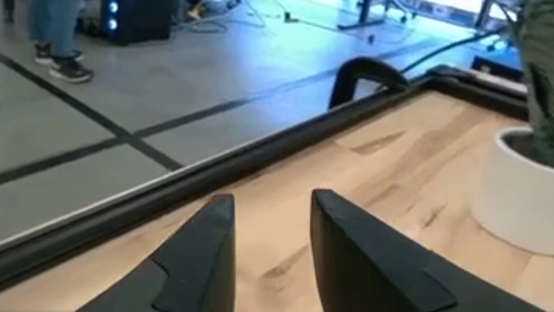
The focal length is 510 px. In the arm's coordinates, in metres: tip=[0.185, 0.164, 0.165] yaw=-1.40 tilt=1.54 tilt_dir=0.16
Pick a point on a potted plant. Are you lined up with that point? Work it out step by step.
Potted plant: at (542, 197)
Spot straight below the gripper: below the picture
Gap right in the picture ≈ 0.262 m
Gap up in the picture ≈ 0.260 m
Picture right, in the arm's axes = (cos(yaw), sin(yaw)) = (cos(-1.40), sin(-1.40)) = (0.170, -0.985)
Picture up, in the arm's axes = (-sin(yaw), cos(yaw)) = (0.985, 0.170)
Move = gap right × picture right + gap up × picture up = 0.262 × (0.170, -0.985) + 0.260 × (0.985, 0.170) = (0.301, -0.214) m
Target = tip + move = (0.185, 0.164) + (0.301, -0.214) = (0.486, -0.050) m
Distance to move = √(0.301² + (-0.214)²) = 0.369 m
Lined up (within 0.02 m)? 0.369 ≥ 0.02, so no
